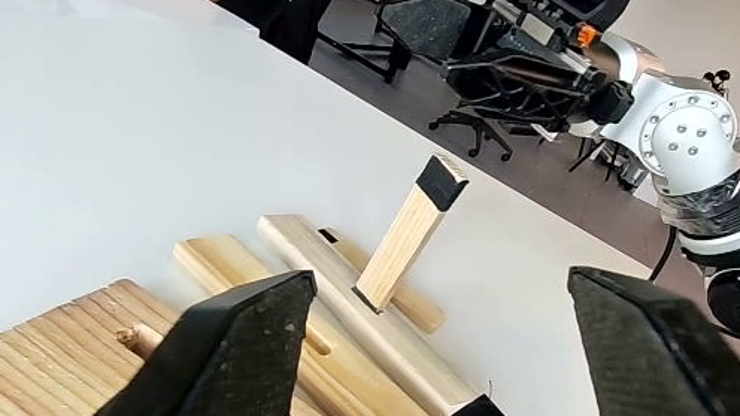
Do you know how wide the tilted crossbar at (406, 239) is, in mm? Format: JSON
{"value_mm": 26}
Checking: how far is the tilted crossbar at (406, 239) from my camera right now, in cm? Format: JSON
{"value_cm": 29.0}
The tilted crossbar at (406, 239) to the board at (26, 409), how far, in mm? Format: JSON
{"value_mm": 197}
